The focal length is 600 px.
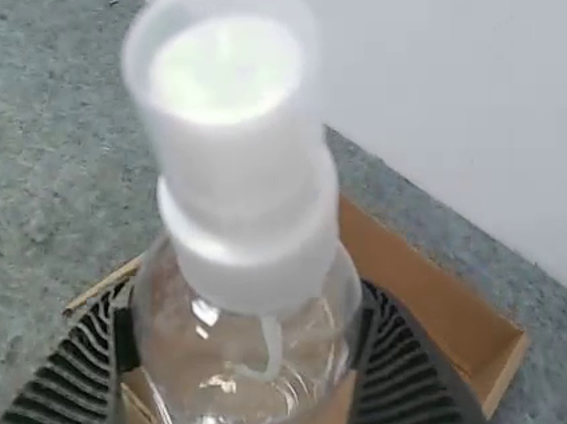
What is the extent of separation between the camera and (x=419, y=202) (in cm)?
42.4

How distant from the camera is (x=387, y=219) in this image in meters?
0.404

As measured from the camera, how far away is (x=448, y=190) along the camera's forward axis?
418 mm

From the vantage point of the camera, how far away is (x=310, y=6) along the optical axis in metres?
0.405

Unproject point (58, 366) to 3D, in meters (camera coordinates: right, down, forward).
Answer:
(-0.035, 0.024, 0.096)

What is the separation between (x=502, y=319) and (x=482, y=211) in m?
0.123

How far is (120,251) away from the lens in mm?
334

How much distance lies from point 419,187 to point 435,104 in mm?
68

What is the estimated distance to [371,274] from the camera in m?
0.339

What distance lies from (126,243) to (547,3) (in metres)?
0.264

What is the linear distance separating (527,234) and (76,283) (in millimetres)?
281

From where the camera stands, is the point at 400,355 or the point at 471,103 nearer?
the point at 400,355

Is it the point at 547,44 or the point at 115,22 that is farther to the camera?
the point at 115,22

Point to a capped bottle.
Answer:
[230,376]

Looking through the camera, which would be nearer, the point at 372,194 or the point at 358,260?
the point at 358,260

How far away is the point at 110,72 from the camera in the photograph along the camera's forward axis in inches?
16.90

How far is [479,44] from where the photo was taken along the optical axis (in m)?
0.352

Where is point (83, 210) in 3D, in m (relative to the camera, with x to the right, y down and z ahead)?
(-0.115, -0.001, 0.345)
